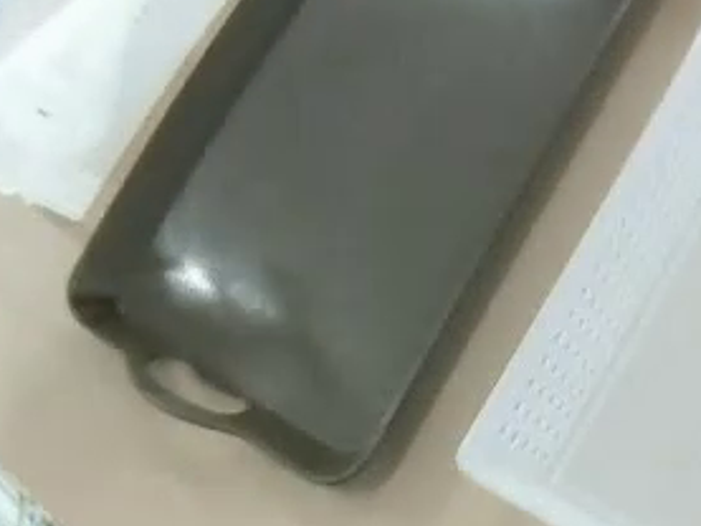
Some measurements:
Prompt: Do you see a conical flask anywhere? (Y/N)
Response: N.

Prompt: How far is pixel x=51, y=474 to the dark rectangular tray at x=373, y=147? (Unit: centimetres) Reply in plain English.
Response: The distance is about 31 centimetres.

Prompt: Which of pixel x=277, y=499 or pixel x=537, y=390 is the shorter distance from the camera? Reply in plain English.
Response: That would be pixel x=537, y=390.

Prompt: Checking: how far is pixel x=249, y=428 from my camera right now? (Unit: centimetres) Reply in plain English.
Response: Roughly 51 centimetres from the viewpoint.

